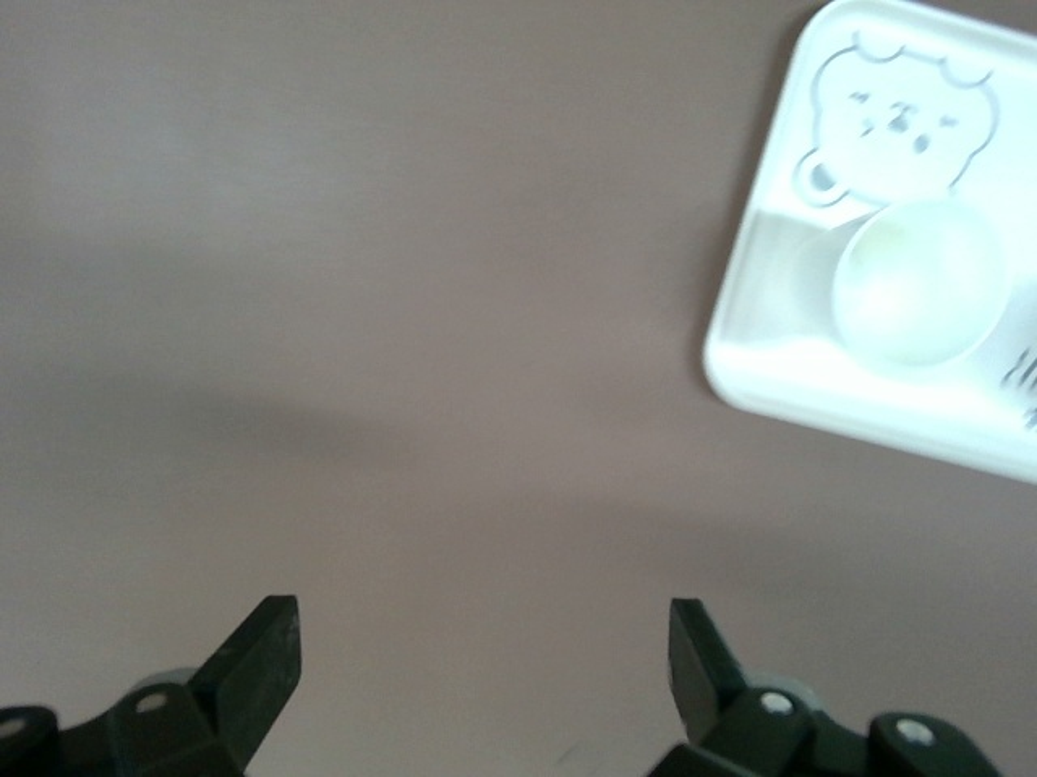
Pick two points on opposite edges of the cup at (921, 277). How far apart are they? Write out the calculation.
Real span ≈ 8.9 cm
Endpoints: (921, 201), (921, 366)
Span in pixels = 366 - 201 = 165 px
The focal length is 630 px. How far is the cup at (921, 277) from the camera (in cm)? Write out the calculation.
Distance from the camera = focal length × real span / span in pixels = 630 × 8.9 / 165 = 34.0 cm
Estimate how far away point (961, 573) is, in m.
0.385
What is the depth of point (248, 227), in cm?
34.2
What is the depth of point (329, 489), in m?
0.370
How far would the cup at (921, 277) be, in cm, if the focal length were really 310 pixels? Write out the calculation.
Distance from the camera = focal length × real span / span in pixels = 310 × 8.9 / 165 = 16.7 cm
